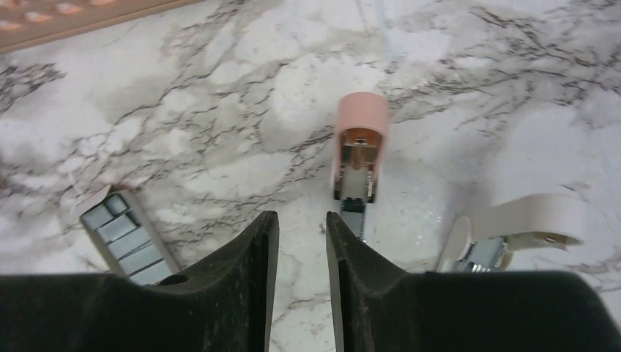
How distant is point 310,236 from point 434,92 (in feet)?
0.378

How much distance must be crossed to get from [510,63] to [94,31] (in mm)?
251

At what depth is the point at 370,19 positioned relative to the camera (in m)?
0.177

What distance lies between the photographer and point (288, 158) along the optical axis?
0.200 meters

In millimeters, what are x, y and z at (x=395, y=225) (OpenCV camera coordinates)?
(52, 30, 199)

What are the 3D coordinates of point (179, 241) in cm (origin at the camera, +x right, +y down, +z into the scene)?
(-9.3, 4.5, 22.2)

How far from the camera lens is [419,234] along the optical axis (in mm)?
198

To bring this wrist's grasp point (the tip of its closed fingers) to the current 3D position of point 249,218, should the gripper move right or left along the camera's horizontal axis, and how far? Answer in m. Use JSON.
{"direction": "left", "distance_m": 0.037}

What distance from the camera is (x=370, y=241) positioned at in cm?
20.3

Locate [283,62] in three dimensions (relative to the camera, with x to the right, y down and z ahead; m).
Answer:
(-0.017, -0.068, 0.188)

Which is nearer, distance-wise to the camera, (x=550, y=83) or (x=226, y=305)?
(x=226, y=305)

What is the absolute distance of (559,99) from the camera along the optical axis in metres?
0.172

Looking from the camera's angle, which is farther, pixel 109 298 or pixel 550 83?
pixel 550 83

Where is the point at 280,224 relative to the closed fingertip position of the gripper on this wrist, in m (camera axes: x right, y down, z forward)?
(-0.016, 0.012, 0.060)

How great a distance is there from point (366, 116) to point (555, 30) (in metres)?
0.128

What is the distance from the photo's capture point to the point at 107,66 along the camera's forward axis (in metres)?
0.204

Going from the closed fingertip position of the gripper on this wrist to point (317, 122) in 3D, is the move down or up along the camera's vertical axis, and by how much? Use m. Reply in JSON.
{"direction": "up", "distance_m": 0.052}

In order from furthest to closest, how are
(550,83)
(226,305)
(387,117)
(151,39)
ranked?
(151,39)
(550,83)
(387,117)
(226,305)

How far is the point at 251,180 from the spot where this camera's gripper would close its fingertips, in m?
0.068

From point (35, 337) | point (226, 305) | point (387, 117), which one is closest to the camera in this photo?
point (35, 337)

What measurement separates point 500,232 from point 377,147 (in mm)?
71

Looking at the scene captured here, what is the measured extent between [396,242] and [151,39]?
0.199m

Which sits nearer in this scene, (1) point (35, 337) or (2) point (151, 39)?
(1) point (35, 337)

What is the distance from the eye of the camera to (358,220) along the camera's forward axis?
7.28 inches

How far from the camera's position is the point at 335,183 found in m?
0.175

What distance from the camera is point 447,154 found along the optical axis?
18.6cm

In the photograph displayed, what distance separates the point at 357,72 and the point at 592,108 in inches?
5.05
